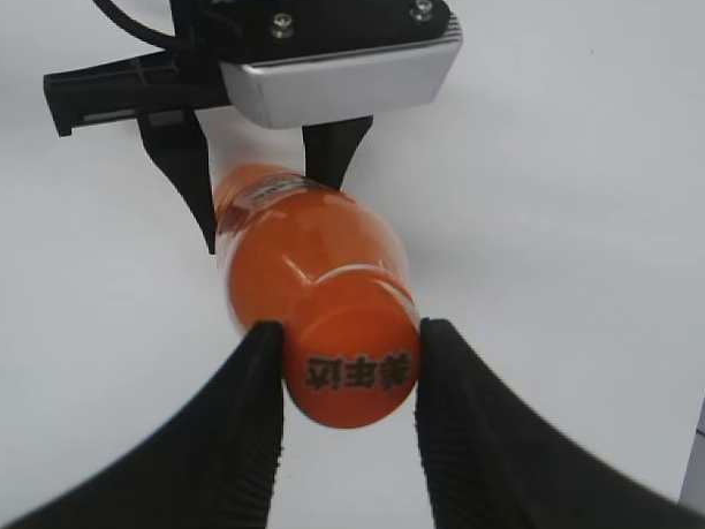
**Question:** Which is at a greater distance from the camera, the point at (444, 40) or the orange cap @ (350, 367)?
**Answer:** The point at (444, 40).

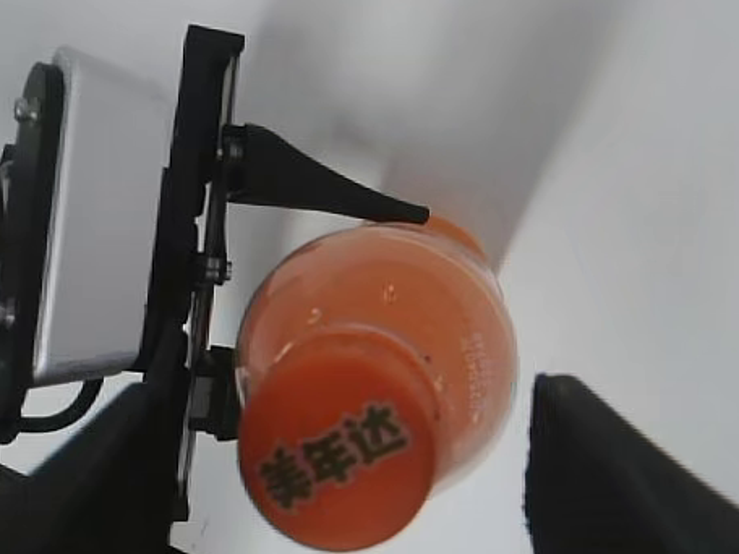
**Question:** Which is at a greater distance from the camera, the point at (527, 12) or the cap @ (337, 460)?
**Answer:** The point at (527, 12).

